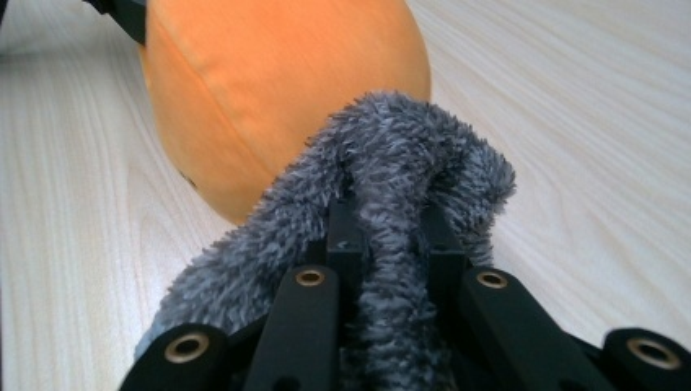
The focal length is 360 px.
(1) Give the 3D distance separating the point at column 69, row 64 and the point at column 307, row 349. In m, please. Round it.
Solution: 0.32 meters.
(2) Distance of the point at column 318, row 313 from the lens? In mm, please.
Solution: 60 millimeters.
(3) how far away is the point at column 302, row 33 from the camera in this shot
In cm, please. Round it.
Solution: 13 centimeters.
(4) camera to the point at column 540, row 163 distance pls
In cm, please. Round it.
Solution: 19 centimeters.
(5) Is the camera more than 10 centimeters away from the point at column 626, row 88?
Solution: Yep.
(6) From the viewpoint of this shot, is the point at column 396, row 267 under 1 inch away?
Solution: Nope.
